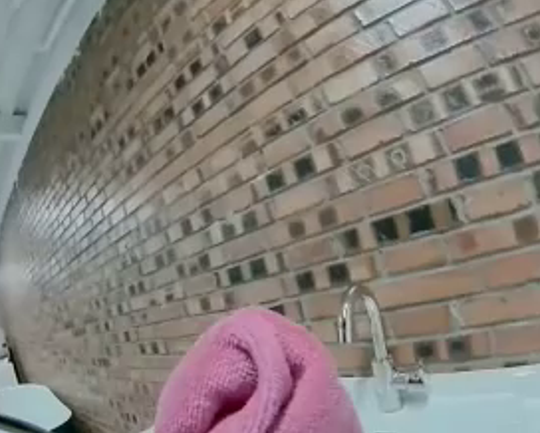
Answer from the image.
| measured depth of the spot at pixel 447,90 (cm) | 53 |
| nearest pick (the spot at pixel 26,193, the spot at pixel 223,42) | spot at pixel 223,42 |
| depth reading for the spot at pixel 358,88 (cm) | 62 |
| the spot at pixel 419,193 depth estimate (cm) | 56 |
